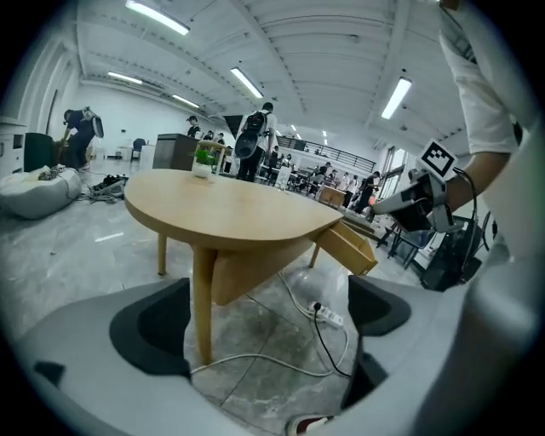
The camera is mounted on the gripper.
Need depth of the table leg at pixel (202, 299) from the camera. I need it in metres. 0.163 metres.
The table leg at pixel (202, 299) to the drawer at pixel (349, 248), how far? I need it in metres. 0.459 metres.
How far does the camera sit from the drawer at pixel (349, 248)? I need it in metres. 0.411 metres.
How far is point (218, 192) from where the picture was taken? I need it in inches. 10.6 inches.
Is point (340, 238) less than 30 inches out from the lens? Yes.
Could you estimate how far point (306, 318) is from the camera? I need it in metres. 0.480 metres.
